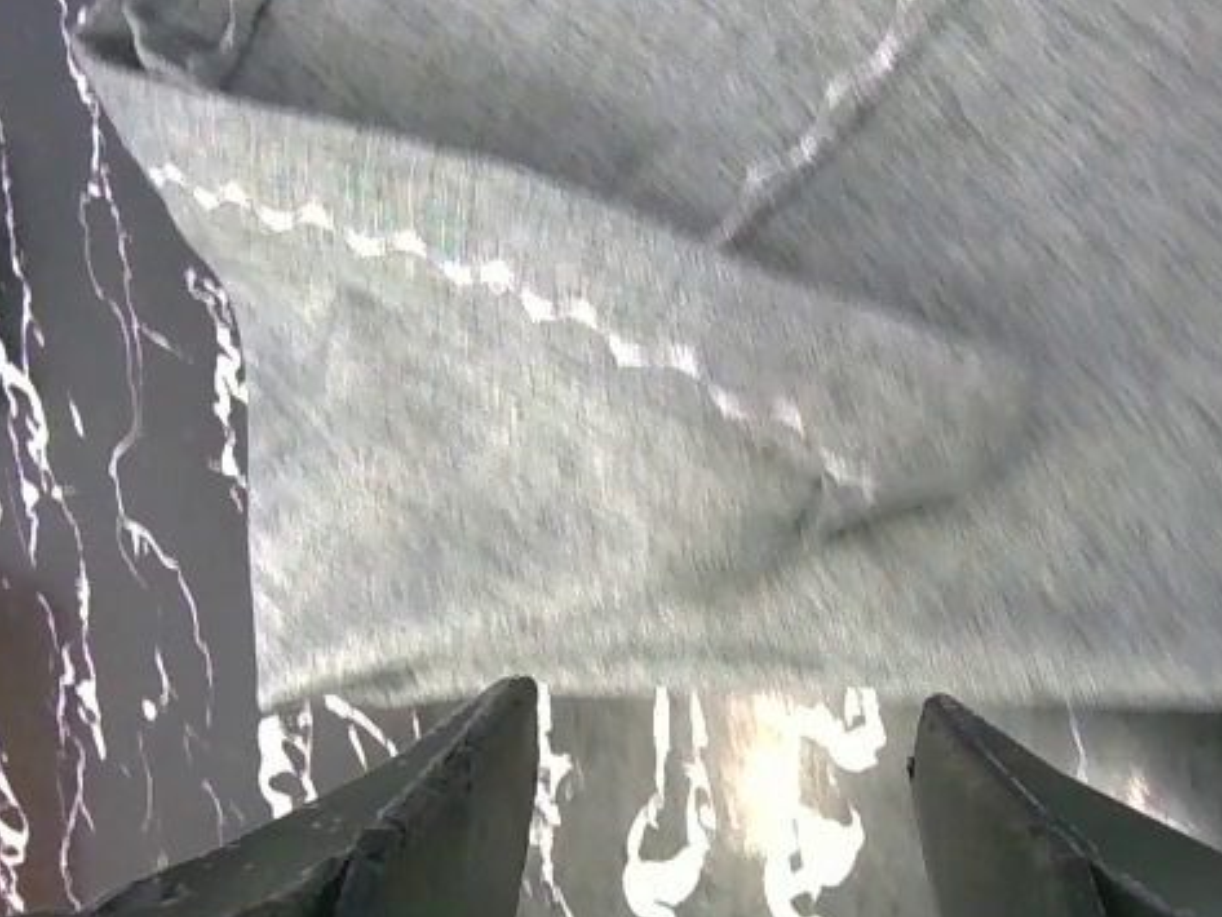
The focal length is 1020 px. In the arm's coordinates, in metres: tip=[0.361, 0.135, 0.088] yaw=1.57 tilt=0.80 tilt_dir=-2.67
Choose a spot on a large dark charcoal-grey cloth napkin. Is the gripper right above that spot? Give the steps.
Large dark charcoal-grey cloth napkin: pixel (908, 324)
Where the gripper would land: (848, 629)
Gap right in the image ≈ 0.013 m
Gap up in the image ≈ 0.059 m
Image right, in the arm's axes = (cos(yaw), sin(yaw)) = (cos(1.57), sin(1.57)) = (0.001, 1.000)
Image up, in the arm's axes = (-sin(yaw), cos(yaw)) = (-1.000, 0.001)
Move = gap right × image right + gap up × image up = 0.013 × (0.001, 1.000) + 0.059 × (-1.000, 0.001) = (-0.059, 0.013) m
Goal = tip + move = (0.361, 0.135) + (-0.059, 0.013) = (0.302, 0.148) m
Length of the move = √((-0.059)² + 0.013²) = 0.060 m
Lined up (within 0.02 m)? 0.060 ≥ 0.02, so no
